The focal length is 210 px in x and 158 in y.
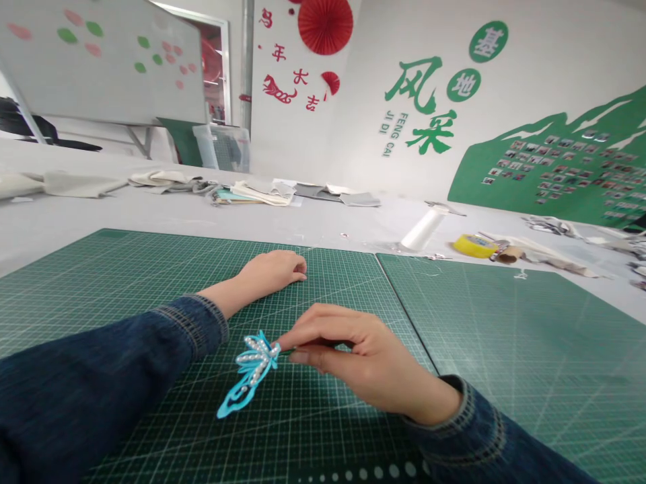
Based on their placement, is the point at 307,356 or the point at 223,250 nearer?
the point at 307,356

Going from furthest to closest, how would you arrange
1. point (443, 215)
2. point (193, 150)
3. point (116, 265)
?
point (193, 150)
point (443, 215)
point (116, 265)

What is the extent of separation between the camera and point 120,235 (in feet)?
1.479

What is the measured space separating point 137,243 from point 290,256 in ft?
1.101

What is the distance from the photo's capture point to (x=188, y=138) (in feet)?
6.318

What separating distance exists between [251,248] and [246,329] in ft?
0.783

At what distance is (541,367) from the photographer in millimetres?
318

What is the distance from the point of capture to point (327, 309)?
0.194 meters

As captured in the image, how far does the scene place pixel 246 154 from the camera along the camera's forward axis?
2.645m

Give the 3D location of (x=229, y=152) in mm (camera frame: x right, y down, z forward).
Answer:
(-1003, -1271, 2246)

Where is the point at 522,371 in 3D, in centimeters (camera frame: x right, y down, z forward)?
(29.7, 25.4, 30.5)

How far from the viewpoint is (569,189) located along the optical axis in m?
4.051

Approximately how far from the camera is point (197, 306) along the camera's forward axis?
0.226 m

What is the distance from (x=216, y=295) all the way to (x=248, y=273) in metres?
0.054

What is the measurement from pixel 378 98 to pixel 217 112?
6.645 ft

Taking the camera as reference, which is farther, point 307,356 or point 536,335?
point 536,335

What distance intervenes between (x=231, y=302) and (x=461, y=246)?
2.342 feet

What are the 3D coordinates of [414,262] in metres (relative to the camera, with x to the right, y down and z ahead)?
(0.244, 0.072, 0.547)

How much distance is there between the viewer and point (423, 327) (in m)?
0.347

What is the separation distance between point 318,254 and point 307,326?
1.078 ft

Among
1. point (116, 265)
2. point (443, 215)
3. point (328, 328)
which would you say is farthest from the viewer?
point (443, 215)

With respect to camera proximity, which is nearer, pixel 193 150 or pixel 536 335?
pixel 536 335

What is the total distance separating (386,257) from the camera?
21.33 inches
